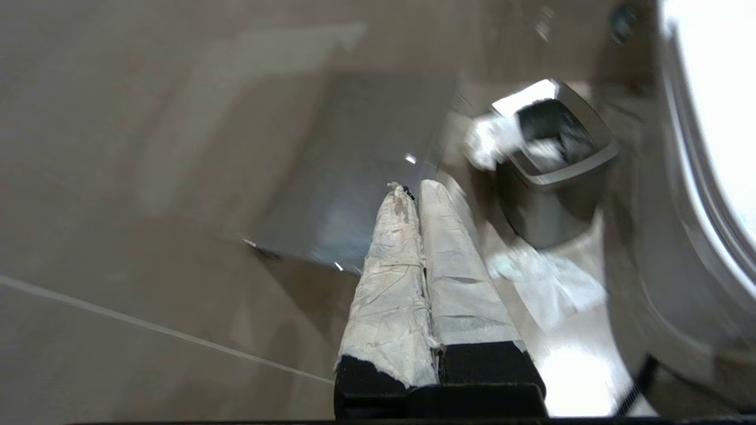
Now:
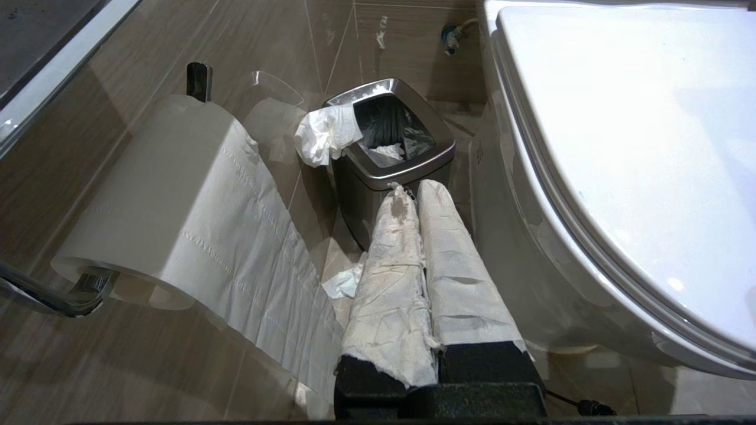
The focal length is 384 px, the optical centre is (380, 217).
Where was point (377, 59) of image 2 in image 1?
[539, 51]
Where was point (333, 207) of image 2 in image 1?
[492, 197]
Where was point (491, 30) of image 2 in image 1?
[665, 34]
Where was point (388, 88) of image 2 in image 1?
[550, 92]
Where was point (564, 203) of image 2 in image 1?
[723, 221]
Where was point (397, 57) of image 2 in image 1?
[560, 45]
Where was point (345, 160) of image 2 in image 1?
[507, 163]
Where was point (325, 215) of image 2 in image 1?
[484, 205]
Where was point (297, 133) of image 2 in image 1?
[466, 141]
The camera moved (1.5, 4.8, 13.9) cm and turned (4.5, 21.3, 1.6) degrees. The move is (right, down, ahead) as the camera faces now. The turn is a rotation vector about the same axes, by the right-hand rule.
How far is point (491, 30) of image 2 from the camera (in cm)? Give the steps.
Match in image 1: (665, 34)
Lens distortion: small
Without the rotation = (665, 34) rotated by (-4.5, -21.3, -1.6) degrees = (476, 92)
Disparity in y = 92 − 30 = 62 px
Pixels from centre = 92 − 217 = -125 px
Depth = (focal length × move down − pixels from centre × move ahead) / disparity = (384 × 4.8 − (-125) × 13.9) / 62 = (1843.2 − (-1737.5)) / 62 = 3580.7 / 62 = 57.8 cm
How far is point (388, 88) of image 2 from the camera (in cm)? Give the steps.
Match in image 1: (550, 92)
Lens distortion: small
Without the rotation = (550, 92) rotated by (-4.5, -21.3, -1.6) degrees = (393, 131)
Disparity in y = 131 − 88 = 43 px
Pixels from centre = 131 − 217 = -86 px
Depth = (focal length × move down − pixels from centre × move ahead) / disparity = (384 × 4.8 − (-86) × 13.9) / 43 = (1843.2 − (-1195.4)) / 43 = 3038.6 / 43 = 70.7 cm
